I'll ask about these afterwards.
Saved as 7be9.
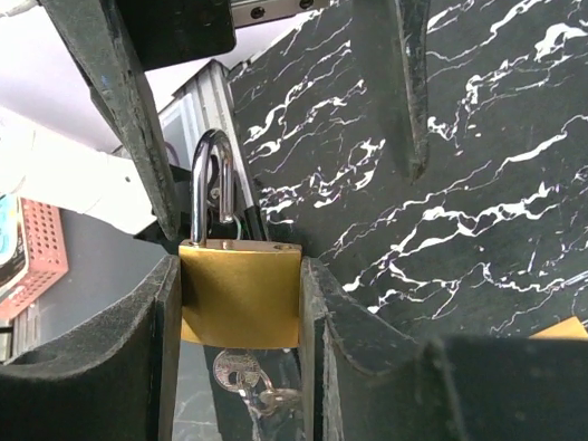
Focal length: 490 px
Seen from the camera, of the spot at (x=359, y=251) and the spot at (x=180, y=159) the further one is the spot at (x=180, y=159).
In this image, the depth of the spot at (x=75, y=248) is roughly 841 millimeters.
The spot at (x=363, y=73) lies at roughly 178 millimeters from the camera.
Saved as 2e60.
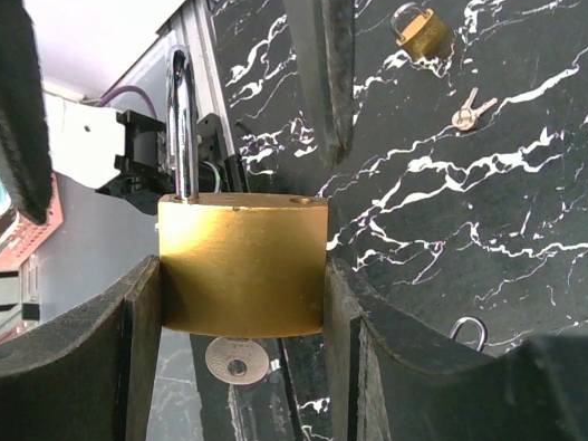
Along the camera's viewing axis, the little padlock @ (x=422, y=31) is 400 millimeters out.
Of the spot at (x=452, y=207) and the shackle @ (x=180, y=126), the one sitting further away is the spot at (x=452, y=207).
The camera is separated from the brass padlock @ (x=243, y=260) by 133 millimeters.
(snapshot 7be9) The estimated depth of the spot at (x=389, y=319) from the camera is 464 millimeters.
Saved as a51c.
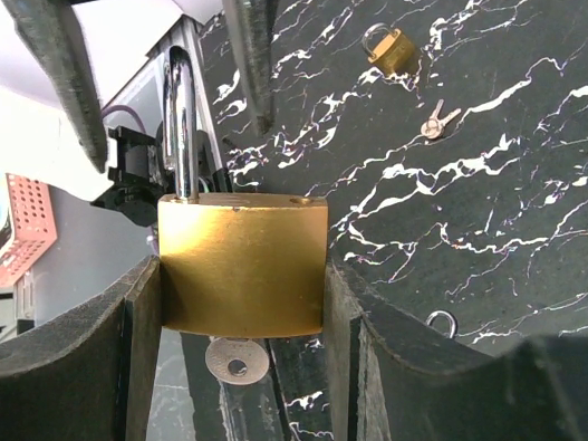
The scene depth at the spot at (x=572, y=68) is 362 millimeters.
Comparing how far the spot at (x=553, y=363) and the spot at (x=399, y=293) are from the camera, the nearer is the spot at (x=553, y=363).
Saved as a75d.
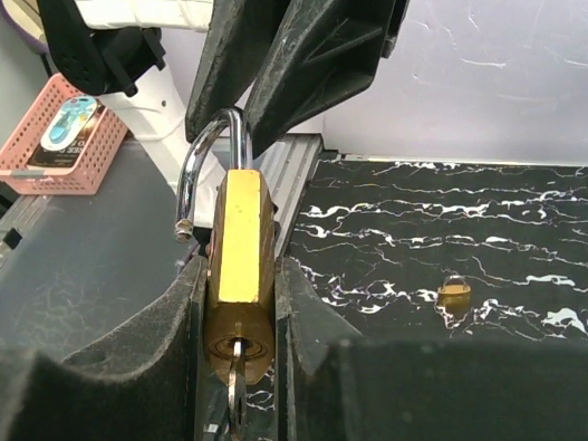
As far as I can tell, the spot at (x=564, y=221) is 657 millimeters from the camera.
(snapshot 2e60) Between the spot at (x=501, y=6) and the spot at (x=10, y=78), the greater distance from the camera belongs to the spot at (x=501, y=6).
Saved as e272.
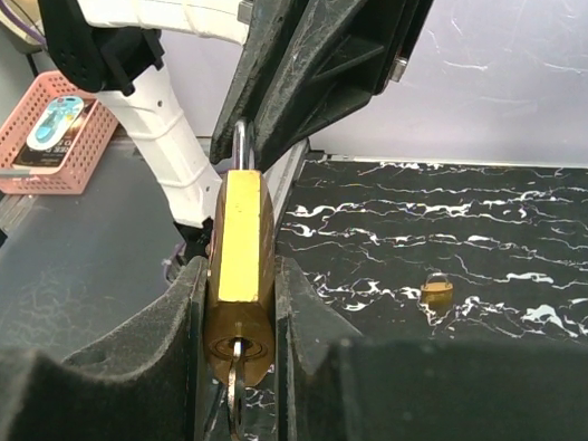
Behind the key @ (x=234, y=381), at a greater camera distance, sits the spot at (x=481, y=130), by 676 millimeters.
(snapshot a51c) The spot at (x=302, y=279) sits 139 millimeters from the camera.
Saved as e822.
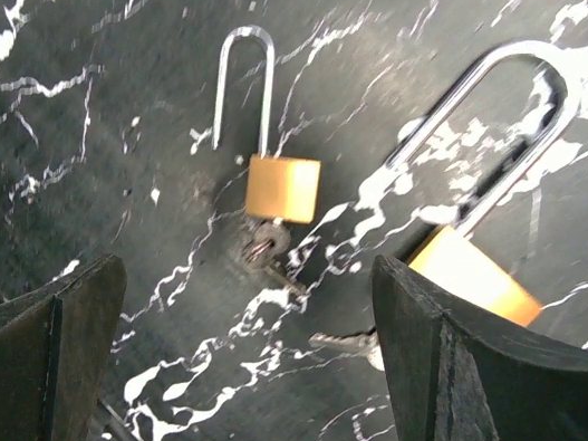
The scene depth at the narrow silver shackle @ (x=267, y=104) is 210 millimeters.
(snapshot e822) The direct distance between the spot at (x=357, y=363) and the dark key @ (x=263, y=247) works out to 72 millimeters.
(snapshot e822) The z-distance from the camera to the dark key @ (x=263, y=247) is 225 millimeters.
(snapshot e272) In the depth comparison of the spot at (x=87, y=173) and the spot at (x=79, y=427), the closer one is the spot at (x=79, y=427).
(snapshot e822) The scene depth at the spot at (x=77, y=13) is 208 millimeters.
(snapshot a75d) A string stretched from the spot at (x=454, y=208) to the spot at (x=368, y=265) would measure 156 millimeters.
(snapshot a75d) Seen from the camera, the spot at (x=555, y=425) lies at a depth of 31 millimeters.
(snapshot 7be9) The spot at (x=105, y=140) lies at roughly 831 millimeters from the camera.
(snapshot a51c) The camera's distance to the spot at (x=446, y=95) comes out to 421 millimeters.
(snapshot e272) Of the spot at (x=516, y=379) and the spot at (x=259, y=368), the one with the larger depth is the spot at (x=259, y=368).
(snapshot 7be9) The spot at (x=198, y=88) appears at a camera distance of 764 millimeters.
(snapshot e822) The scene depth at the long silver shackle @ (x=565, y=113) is 205 millimeters.
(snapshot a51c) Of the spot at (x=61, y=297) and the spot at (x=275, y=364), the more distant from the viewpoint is the spot at (x=61, y=297).
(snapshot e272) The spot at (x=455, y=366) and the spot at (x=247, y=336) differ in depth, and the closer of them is the spot at (x=455, y=366).
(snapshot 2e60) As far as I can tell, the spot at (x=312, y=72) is 114 millimeters from the camera.
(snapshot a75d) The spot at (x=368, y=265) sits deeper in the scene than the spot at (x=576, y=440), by 643 millimeters.
